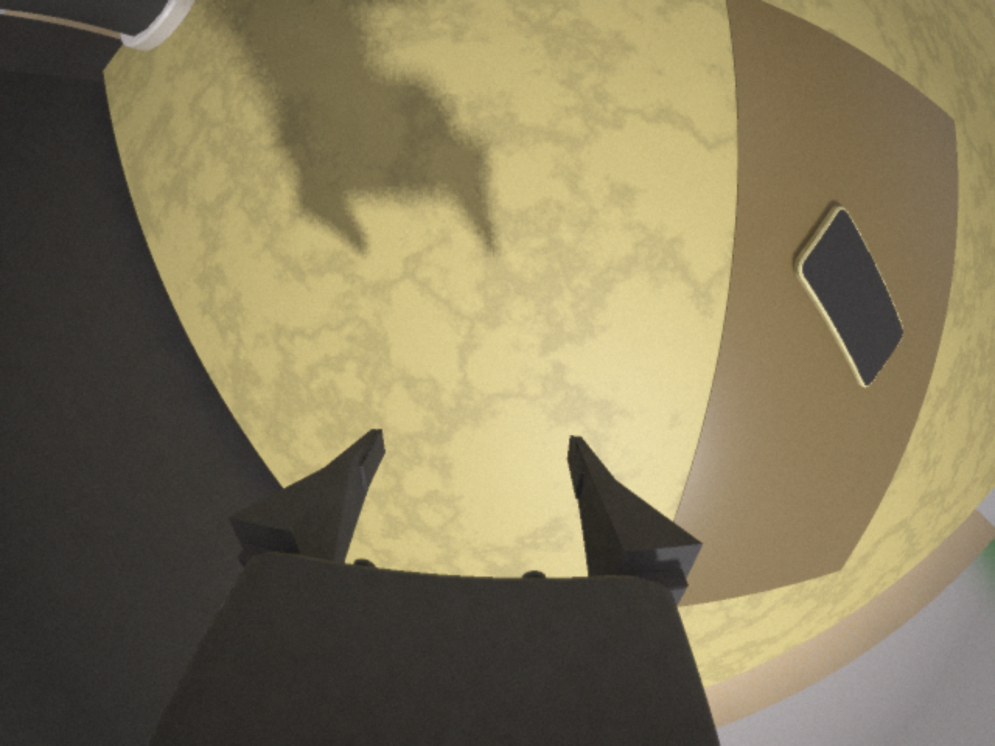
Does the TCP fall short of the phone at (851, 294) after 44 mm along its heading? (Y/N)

Y.

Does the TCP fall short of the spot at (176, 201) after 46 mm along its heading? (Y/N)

Y.

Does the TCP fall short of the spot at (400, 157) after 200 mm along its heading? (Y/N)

N.

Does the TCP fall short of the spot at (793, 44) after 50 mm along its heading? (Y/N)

Y.

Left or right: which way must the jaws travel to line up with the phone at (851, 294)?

right

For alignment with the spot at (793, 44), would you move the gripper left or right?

right

